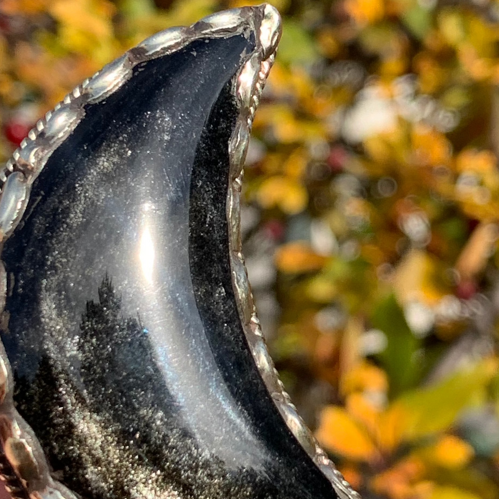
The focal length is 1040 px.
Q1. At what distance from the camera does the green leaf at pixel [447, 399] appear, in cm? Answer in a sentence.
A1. The camera depth at the green leaf at pixel [447, 399] is 27.1 cm.

